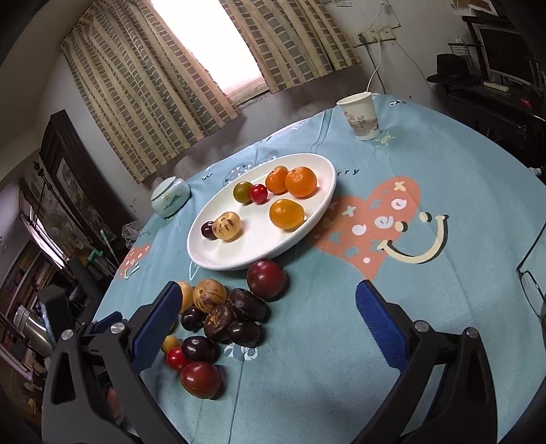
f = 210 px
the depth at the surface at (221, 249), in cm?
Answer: That's 31.0 centimeters.
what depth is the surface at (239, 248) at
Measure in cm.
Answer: 29.3 centimeters, roughly.
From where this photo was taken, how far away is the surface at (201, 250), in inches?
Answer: Approximately 12.5 inches.
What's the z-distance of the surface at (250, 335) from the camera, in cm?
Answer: 16.7 centimeters.
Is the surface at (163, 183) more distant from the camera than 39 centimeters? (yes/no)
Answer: yes
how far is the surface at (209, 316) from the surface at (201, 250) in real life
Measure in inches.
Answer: It's about 5.4 inches.
